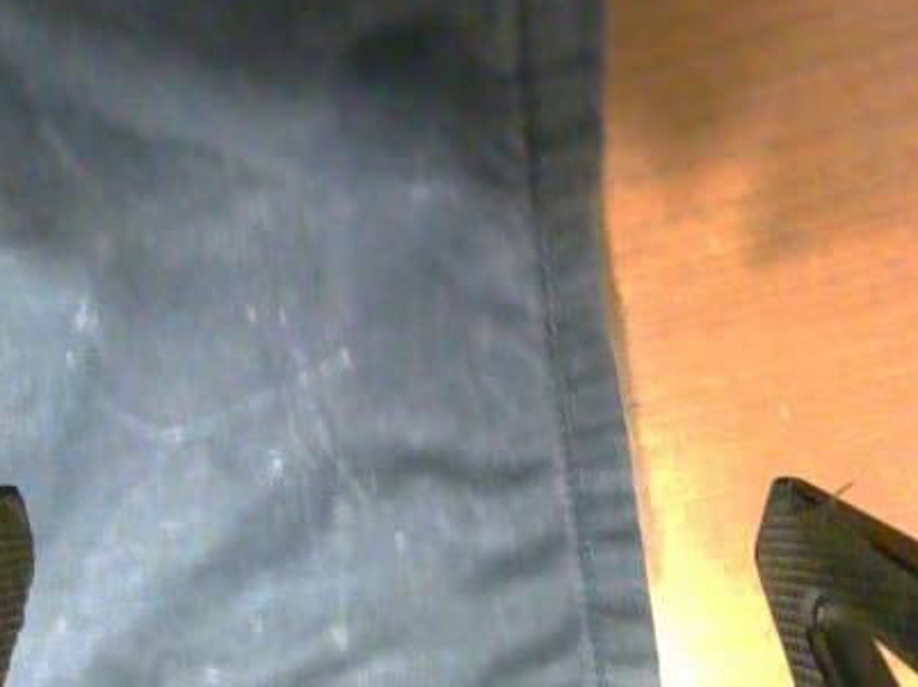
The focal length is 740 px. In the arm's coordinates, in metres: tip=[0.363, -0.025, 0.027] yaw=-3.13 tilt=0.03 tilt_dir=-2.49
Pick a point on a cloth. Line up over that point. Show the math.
Cloth: at (133, 128)
Going straight down, the gripper lands at: (384, 380)
Gap right in the image ≈ -0.037 m
Gap up in the image ≈ 0.045 m
Image right, in the arm's axes = (cos(yaw), sin(yaw)) = (cos(-3.13), sin(-3.13)) = (-1.000, -0.012)
Image up, in the arm's axes = (-sin(yaw), cos(yaw)) = (0.012, -1.000)
Move = gap right × image right + gap up × image up = -0.037 × (-1.000, -0.012) + 0.045 × (0.012, -1.000) = (0.038, -0.045) m
Target = tip + move = (0.363, -0.025) + (0.038, -0.045) = (0.401, -0.070) m
Distance to move = √(0.038² + (-0.045)²) = 0.059 m
Lined up before the move (within 0.02 m)? 0.059 ≥ 0.02, so no
